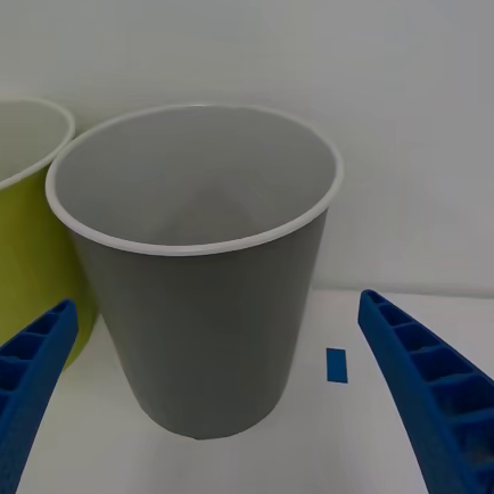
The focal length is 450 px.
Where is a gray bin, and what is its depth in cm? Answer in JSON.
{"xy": [204, 314], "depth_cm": 27.5}
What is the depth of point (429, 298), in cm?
50.1
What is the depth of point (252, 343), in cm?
30.9
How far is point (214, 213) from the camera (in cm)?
44.1
